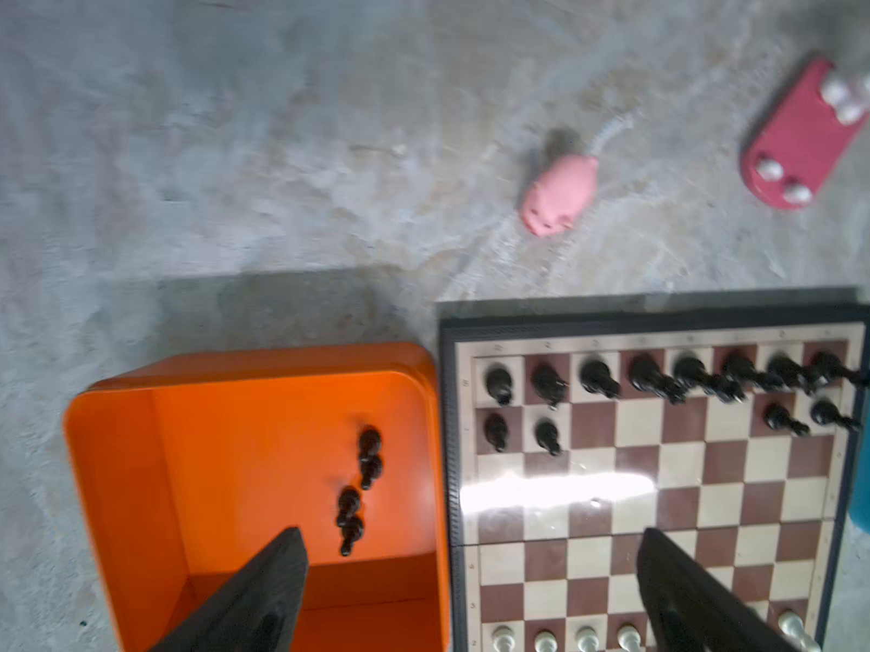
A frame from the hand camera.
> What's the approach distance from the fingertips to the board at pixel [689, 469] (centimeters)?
I'd say 12.3 cm.
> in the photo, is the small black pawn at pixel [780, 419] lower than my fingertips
No.
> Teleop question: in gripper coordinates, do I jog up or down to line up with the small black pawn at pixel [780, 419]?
For pointing at the small black pawn at pixel [780, 419], the required vertical shift in the gripper frame is down.
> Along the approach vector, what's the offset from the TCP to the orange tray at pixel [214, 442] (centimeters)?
Estimated 12.7 cm.
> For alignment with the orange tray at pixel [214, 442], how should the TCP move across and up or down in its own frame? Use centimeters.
The sideways and vertical offset from the gripper's axis to the orange tray at pixel [214, 442] is 16.6 cm to the left and 7.9 cm down.
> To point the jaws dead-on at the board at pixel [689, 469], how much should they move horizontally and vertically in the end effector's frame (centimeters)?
The sideways and vertical offset from the gripper's axis to the board at pixel [689, 469] is 15.2 cm to the right and 10.1 cm down.
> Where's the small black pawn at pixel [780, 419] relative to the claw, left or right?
Right, no doubt.
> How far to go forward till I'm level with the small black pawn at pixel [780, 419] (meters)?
The small black pawn at pixel [780, 419] is 0.126 m ahead.
